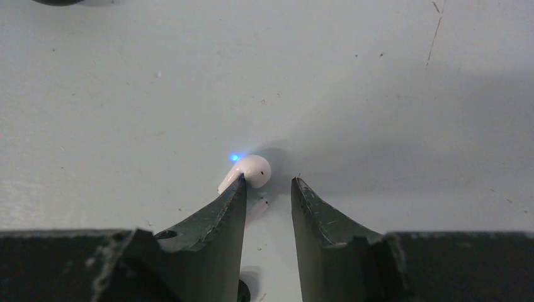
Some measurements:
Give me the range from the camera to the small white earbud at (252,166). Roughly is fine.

Roughly 15 centimeters

